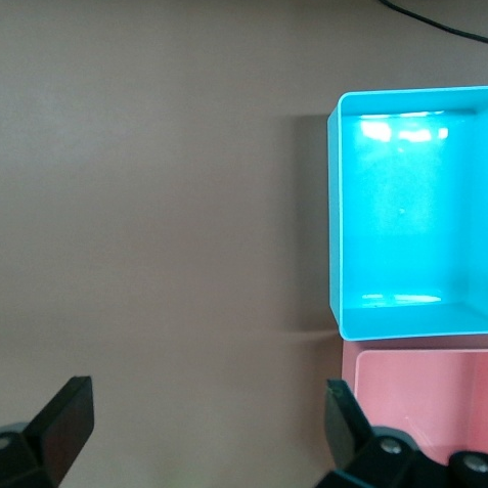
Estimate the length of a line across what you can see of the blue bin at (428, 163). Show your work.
Real size ≈ 31.8 cm
Edges: (430, 89), (432, 334)
Apparent size = √((432 − 430)² + (334 − 89)²) = 245 px
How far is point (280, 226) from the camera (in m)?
0.601
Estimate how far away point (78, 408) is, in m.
0.136
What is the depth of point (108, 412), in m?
0.650
